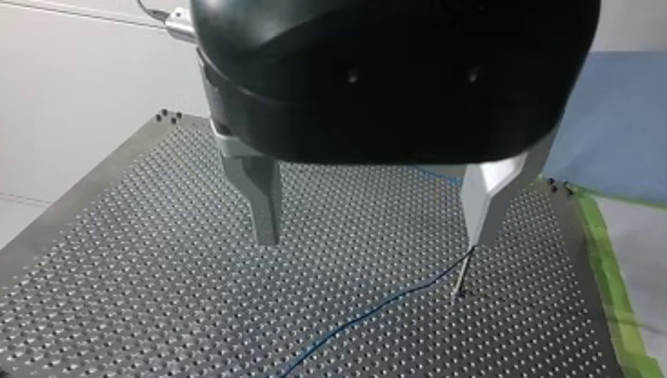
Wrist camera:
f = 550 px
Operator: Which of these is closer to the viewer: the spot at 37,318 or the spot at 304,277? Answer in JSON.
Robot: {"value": "spot at 37,318"}
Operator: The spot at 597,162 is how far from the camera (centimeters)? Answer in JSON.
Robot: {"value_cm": 122.7}
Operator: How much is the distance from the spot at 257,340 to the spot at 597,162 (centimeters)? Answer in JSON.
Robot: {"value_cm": 92.9}
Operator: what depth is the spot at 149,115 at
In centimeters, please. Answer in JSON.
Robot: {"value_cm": 167.2}
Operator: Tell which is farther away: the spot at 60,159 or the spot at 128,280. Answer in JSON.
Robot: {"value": "spot at 60,159"}
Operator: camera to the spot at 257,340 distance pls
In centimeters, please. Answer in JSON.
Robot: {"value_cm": 62.3}
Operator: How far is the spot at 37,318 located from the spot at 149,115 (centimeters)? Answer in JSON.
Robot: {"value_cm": 114.3}
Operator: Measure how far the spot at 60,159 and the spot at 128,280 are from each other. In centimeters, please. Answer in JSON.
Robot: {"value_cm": 130.4}
